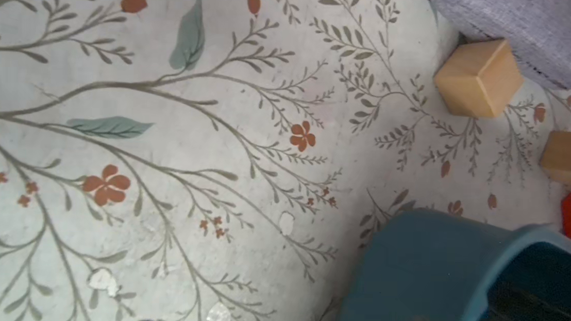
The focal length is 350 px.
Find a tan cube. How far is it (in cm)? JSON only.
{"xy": [477, 79], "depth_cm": 18.2}
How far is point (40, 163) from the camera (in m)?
0.129
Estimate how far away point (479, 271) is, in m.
0.126
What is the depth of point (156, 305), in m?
0.153
